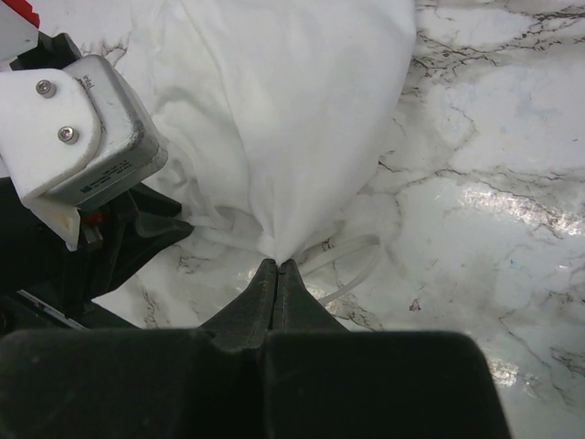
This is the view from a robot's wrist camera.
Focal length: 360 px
Prompt: From where this photo was taken, how far away is the spot at (428, 156)?
Response: 23.3 cm

Prompt: How far into the scene is the spot at (345, 176), counting from the camera?
Response: 21.7 cm

Prompt: For this image, is the spot at (281, 270) less than 20 cm away from the camera? Return a boolean.
Response: True

Prompt: Determine whether the spot at (291, 185) is positioned at a distance of less than 10 cm from the camera. Return a boolean.
Response: False

Prompt: Compute the depth of the spot at (327, 267) in camera coordinates.
Response: 25.3 cm

Prompt: How far is the spot at (434, 117) from me, looking through this camera?
Response: 23.3 cm

Prompt: camera to the spot at (118, 128) distance pls
Response: 11.6 cm

